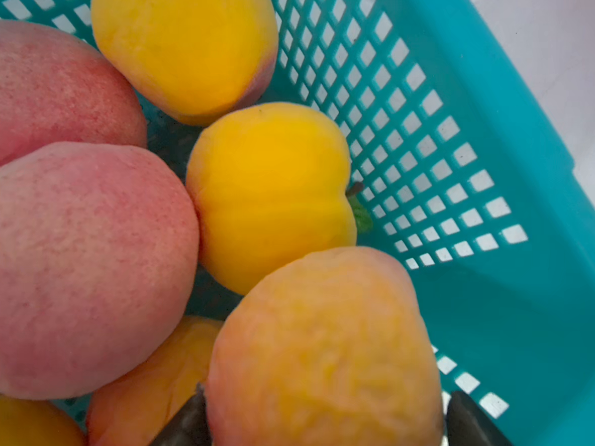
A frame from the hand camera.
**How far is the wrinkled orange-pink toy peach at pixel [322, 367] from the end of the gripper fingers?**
about 0.031 m

